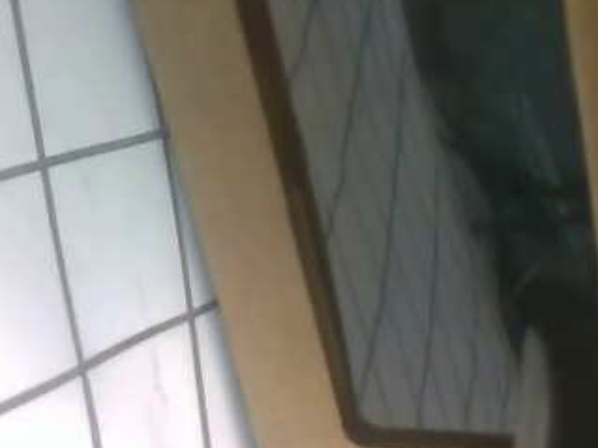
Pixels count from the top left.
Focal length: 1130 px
Q: What's the z-distance of pixel (184, 68) from the camera? Report lengths in m. Number only.
A: 0.272
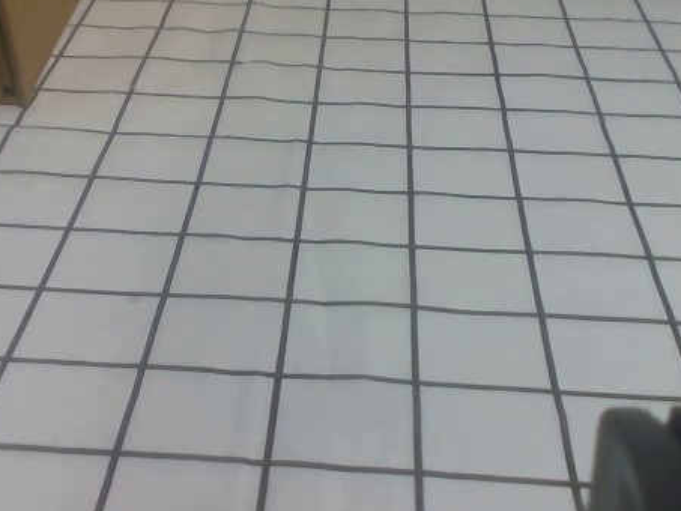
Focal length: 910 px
Q: What's the z-distance of pixel (296, 128) from the camera? Report lengths in m. Number only.
A: 0.441
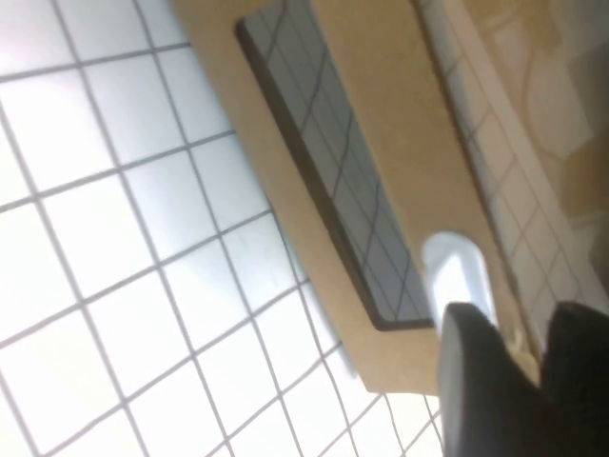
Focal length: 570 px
Q: What's the z-distance of pixel (376, 345) from the camera? Report lengths in m. Number only.
A: 0.337
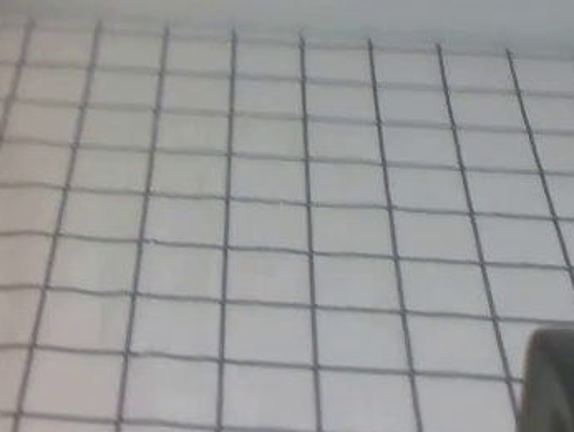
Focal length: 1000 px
Q: What's the z-distance of pixel (2, 22) from the camera? Report lengths in m. Number only.
A: 0.702
